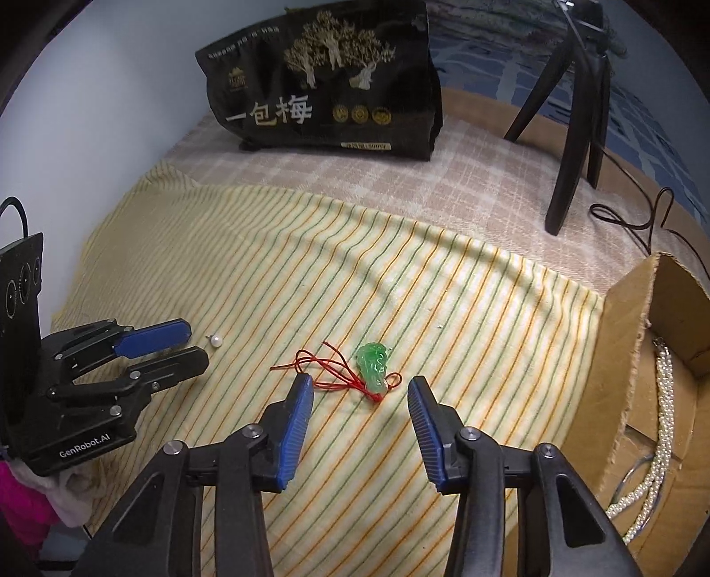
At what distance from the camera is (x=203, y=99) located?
329mm

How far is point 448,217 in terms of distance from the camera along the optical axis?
0.18 meters

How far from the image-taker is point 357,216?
18.7 cm

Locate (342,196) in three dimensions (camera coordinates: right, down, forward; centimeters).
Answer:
(-1.1, -8.8, 20.4)

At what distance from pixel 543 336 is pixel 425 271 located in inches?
3.33

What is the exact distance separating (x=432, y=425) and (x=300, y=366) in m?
0.09

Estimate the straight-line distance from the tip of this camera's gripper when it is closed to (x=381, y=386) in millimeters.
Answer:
18

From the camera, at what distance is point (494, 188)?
0.618 ft

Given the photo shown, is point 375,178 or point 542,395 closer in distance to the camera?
point 542,395

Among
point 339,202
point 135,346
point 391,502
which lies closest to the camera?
point 391,502

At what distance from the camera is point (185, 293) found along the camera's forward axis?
0.632 ft

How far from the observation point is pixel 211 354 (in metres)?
0.17

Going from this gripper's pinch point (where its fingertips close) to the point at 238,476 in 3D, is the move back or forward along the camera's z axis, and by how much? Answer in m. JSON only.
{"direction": "back", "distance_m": 0.075}

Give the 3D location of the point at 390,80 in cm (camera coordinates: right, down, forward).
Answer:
(2.5, -17.1, 15.1)

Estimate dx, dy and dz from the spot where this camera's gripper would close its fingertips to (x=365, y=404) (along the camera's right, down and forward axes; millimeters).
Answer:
(4, 15, 12)

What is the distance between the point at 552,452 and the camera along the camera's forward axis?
6.0 cm

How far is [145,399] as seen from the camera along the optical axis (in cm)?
10.7

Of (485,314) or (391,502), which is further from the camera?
(485,314)

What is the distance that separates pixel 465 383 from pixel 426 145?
18.7 cm

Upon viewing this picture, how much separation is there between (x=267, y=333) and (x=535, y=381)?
165 millimetres

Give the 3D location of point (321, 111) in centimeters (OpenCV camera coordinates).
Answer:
(-3.1, -17.4, 19.5)

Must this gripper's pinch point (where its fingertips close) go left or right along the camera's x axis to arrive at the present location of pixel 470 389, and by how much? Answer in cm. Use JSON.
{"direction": "right", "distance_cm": 6.0}

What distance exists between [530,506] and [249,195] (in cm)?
27.6

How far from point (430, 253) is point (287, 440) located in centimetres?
13.8

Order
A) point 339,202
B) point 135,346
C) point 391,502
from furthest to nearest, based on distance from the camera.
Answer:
point 339,202, point 135,346, point 391,502

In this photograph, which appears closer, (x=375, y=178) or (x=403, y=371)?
(x=403, y=371)

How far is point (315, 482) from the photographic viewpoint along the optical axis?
0.417 ft
